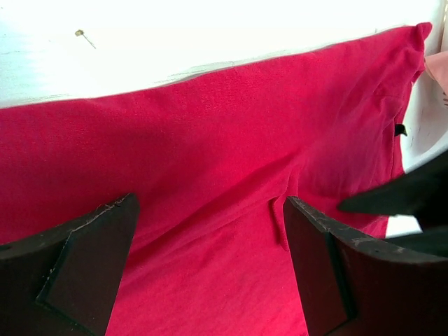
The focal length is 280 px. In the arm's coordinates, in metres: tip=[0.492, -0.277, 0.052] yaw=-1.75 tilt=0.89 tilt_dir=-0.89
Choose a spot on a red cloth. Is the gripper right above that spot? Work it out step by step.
Red cloth: at (212, 150)
Going straight down, the gripper lands at: (183, 189)
Error right in the picture ≈ 0.019 m
Error up in the picture ≈ 0.023 m
Picture right, in the arm's axes = (cos(yaw), sin(yaw)) = (cos(-1.75), sin(-1.75)) = (-0.178, -0.984)
Picture up, in the arm's axes = (-sin(yaw), cos(yaw)) = (0.984, -0.178)
Move = error right · picture right + error up · picture up = 0.019 · (-0.178, -0.984) + 0.023 · (0.984, -0.178) = (0.019, -0.023) m
Target = tip + move = (0.492, -0.277) + (0.019, -0.023) = (0.511, -0.300) m
Length of the move = √(0.019² + (-0.023)²) = 0.030 m
Lined up (within 0.02 m)? 0.030 ≥ 0.02, so no
